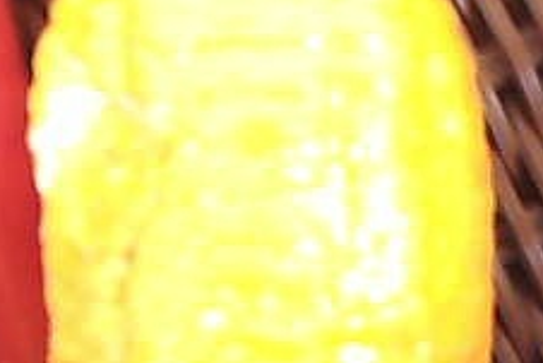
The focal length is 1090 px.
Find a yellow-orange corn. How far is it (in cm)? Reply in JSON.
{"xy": [263, 164], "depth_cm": 9.4}
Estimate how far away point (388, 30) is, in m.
0.098
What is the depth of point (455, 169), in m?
0.101
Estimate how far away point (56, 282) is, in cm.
10.3
